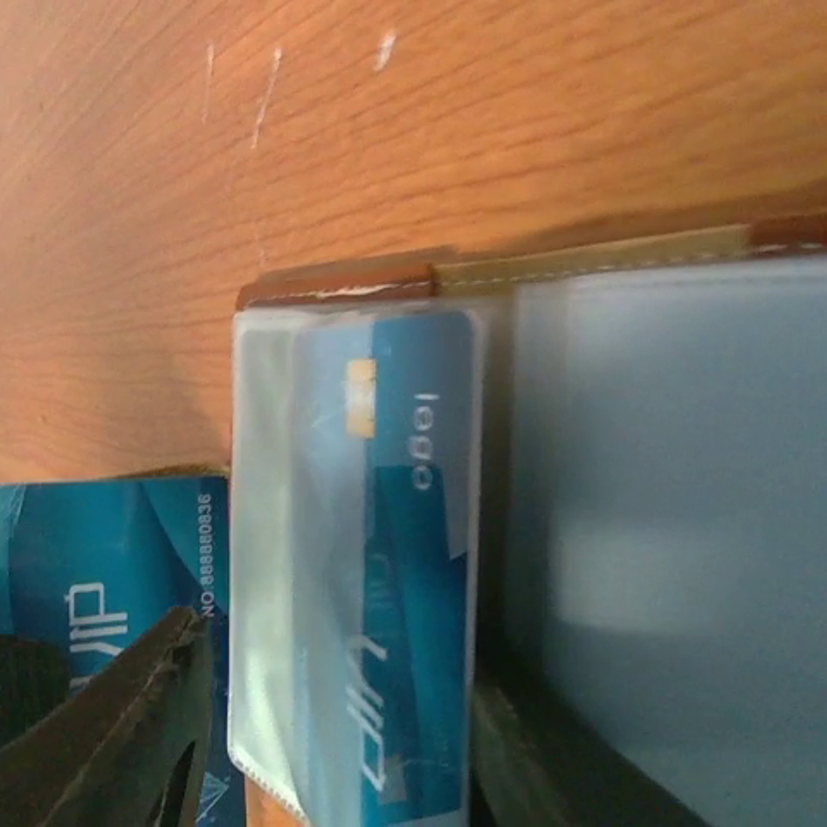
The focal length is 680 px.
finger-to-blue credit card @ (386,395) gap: 4 cm
